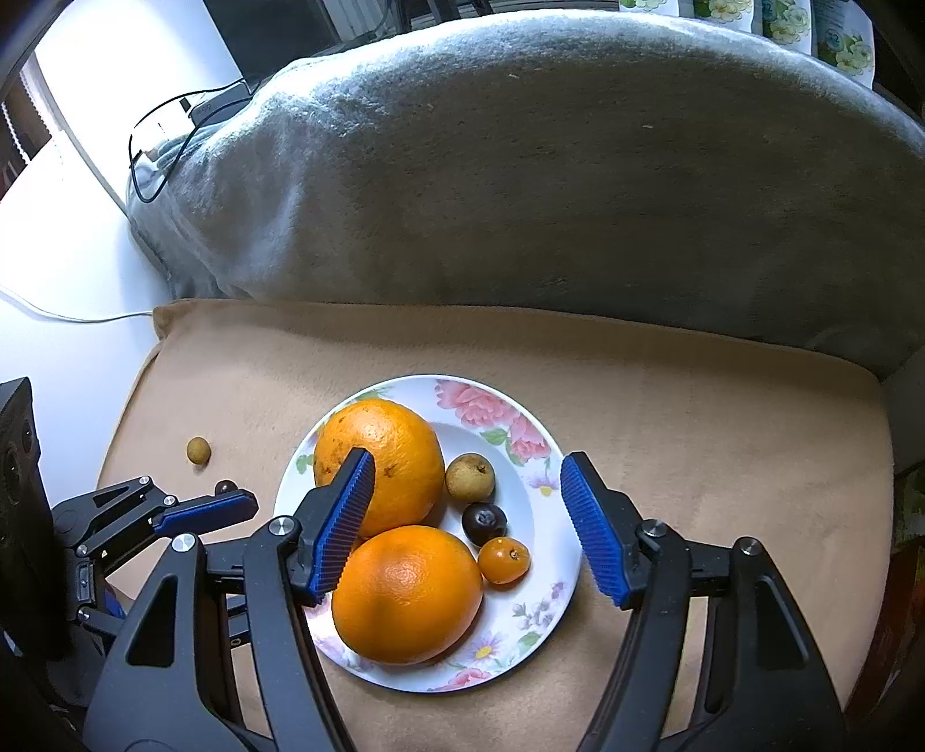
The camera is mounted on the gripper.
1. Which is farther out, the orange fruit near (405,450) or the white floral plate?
the white floral plate
